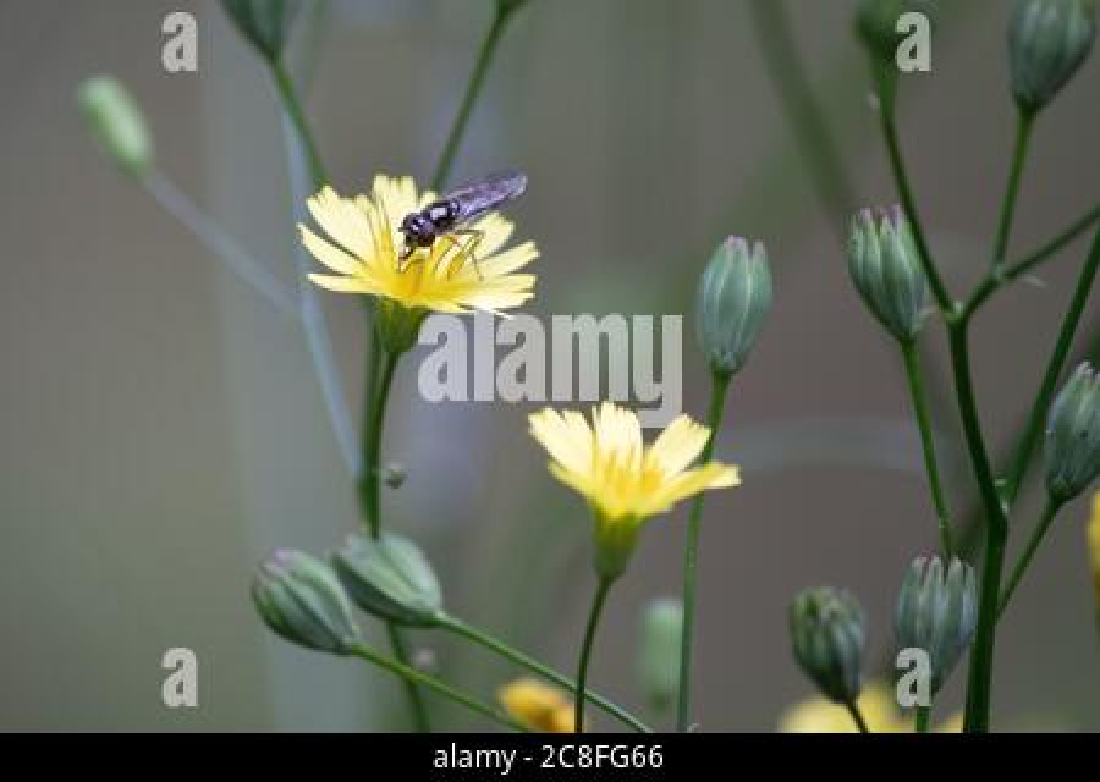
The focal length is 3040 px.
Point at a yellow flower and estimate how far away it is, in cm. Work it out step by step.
Position in the image: (424, 270)
Opposite edges: (299, 226), (534, 284)
Size in pixels = √((534 - 299)² + (284 - 226)²) = 242 px
Real size ≈ 1.5 cm
Distance = focal length × real size / size in pixels = 3040 × 1.5 / 242 = 18.8 cm
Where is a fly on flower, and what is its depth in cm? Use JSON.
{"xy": [460, 211], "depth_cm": 20.2}
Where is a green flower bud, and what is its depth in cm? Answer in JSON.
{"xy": [732, 304], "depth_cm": 18.9}
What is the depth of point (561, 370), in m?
0.203
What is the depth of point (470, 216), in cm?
20.3
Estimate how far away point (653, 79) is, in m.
0.273
